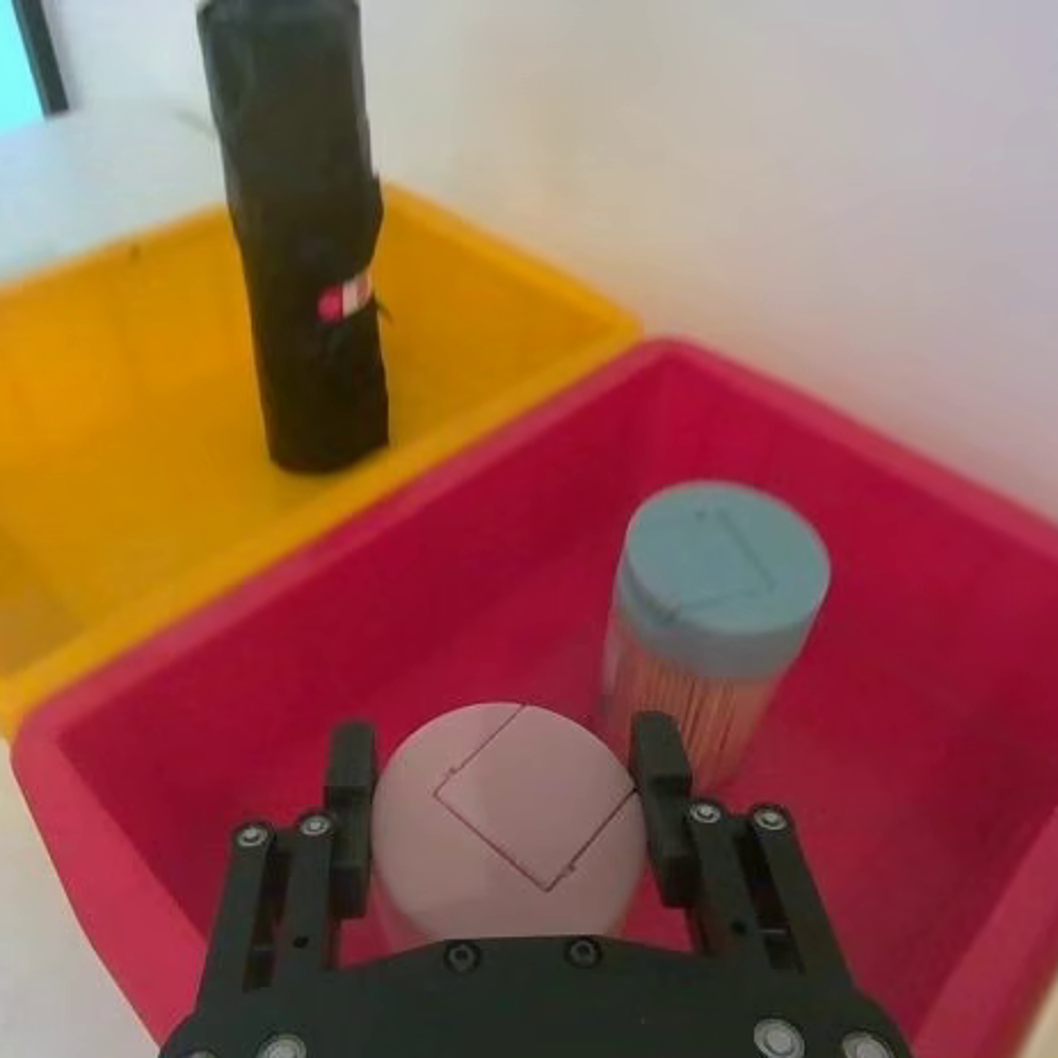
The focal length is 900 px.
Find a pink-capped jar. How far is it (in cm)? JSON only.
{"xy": [497, 835], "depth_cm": 15.1}
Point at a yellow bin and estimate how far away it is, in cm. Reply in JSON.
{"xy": [7, 490], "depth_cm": 34.1}
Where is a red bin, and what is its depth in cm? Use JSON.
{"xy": [1011, 757], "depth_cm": 25.7}
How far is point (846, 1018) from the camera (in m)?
0.104
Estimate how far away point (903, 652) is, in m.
0.272
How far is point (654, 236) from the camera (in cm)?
33.0
